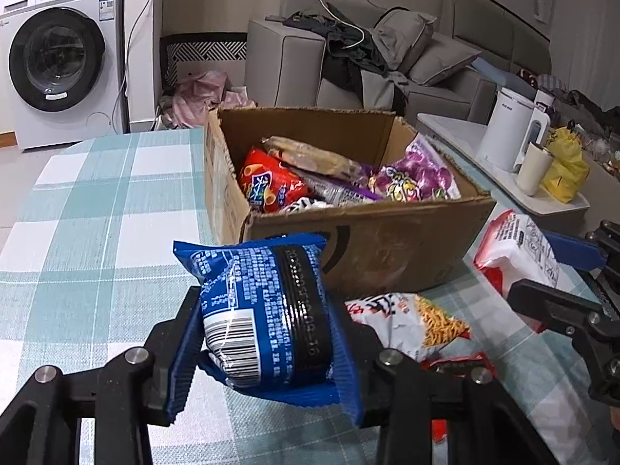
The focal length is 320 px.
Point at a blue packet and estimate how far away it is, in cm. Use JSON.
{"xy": [271, 324], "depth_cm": 10.0}
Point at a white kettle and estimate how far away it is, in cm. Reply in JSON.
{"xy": [510, 132], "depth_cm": 67.8}
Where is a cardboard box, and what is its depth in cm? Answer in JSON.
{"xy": [385, 245], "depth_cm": 19.1}
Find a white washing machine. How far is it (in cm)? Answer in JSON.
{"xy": [62, 23], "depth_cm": 94.1}
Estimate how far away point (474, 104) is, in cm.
147.5
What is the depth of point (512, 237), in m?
0.12
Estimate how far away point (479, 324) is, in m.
0.23
